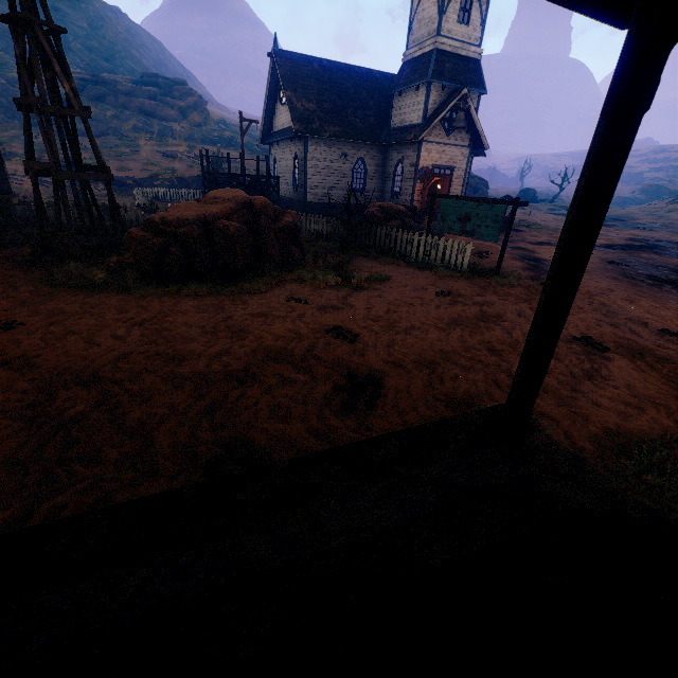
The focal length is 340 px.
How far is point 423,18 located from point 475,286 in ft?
66.1

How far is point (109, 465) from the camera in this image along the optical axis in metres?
3.15

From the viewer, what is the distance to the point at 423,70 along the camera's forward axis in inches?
779

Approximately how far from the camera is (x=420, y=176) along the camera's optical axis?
2161 centimetres

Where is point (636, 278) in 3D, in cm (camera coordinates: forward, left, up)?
(1223, -1072, 220)

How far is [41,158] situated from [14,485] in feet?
131

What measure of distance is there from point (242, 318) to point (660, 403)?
6.70 meters

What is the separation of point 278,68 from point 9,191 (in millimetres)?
17413

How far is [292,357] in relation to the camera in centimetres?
528

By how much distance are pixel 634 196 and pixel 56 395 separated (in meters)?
89.9

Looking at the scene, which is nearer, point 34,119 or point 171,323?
point 171,323

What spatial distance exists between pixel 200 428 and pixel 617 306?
33.7 feet

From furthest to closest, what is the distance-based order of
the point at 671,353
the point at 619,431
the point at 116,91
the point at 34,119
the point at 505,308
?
the point at 116,91, the point at 34,119, the point at 505,308, the point at 671,353, the point at 619,431

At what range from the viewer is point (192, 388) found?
4.34 m

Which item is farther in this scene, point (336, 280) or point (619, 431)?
point (336, 280)

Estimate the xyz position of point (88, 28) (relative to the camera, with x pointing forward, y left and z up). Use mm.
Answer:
(58844, 43489, 53971)

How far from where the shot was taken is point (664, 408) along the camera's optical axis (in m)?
4.64

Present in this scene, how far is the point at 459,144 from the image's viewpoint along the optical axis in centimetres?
2188

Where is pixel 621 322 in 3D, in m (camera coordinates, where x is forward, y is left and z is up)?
(7.69, -6.41, 0.37)

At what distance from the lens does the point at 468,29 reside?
1956 centimetres

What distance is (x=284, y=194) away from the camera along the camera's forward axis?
27.5 meters

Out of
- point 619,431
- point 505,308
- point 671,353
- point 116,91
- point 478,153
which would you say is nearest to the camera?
point 619,431

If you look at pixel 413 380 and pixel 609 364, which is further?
pixel 609 364
